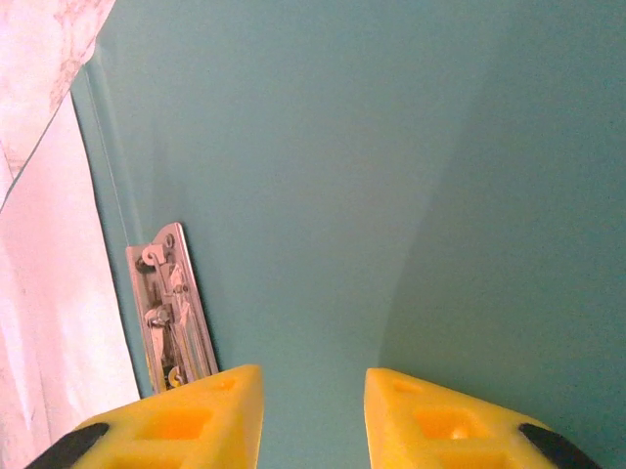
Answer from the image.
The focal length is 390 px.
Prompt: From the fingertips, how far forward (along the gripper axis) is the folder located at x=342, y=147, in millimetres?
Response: It's 25 mm.

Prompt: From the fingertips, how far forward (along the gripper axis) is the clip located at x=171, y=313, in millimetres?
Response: It's 55 mm.

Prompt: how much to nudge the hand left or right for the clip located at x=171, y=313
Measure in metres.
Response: Something like 0.057 m to the left.

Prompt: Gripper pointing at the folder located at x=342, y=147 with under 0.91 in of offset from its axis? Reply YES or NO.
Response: NO

